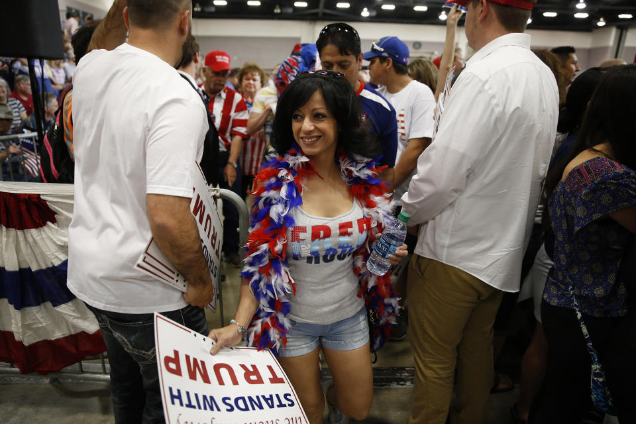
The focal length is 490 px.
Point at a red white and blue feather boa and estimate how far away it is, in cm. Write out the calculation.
Location: (273, 246)
Edges: (277, 353), (339, 152)
Apparent span = sqrt((339 - 277)**2 + (353 - 152)**2) = 210 px
Actual span ~ 60.9 cm
Depth = focal length * actual span / apparent span = 490 * 60.9 / 210 = 142.1 cm
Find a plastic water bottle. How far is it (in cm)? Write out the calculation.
Location: (387, 245)
Edges: (372, 273), (406, 212)
Apparent span = sqrt((406 - 372)**2 + (273 - 212)**2) = 70 px
Actual span ~ 20.4 cm
Depth = focal length * actual span / apparent span = 490 * 20.4 / 70 = 142.8 cm
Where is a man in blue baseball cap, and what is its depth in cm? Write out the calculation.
Location: (403, 104)
Edges: (389, 36), (405, 191)
Apparent span = sqrt((405 - 389)**2 + (191 - 36)**2) = 156 px
Actual span ~ 71.7 cm
Depth = focal length * actual span / apparent span = 490 * 71.7 / 156 = 225.2 cm
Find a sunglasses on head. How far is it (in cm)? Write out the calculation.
Location: (323, 73)
Edges: (299, 72), (344, 74)
Apparent span = sqrt((344 - 299)**2 + (74 - 72)**2) = 45 px
Actual span ~ 13.3 cm
Depth = focal length * actual span / apparent span = 490 * 13.3 / 45 = 144.8 cm
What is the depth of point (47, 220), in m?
1.69
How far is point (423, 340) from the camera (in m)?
1.60
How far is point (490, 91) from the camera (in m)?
1.38
